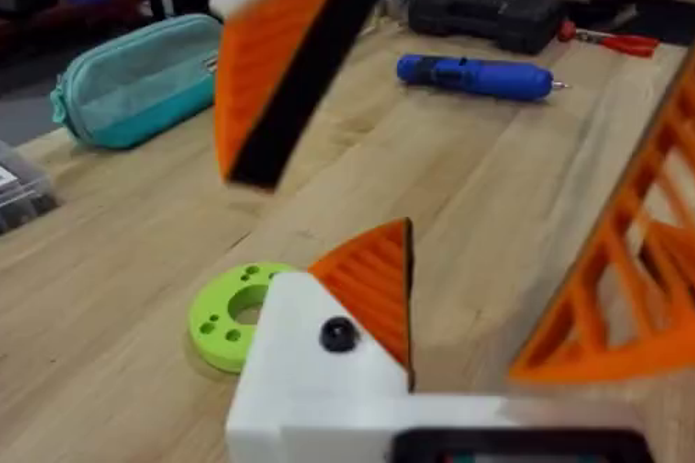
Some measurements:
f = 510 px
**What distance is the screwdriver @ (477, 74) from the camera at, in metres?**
0.657 metres

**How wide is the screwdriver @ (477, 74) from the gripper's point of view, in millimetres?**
45 millimetres

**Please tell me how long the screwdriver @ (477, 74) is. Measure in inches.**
8.2 inches

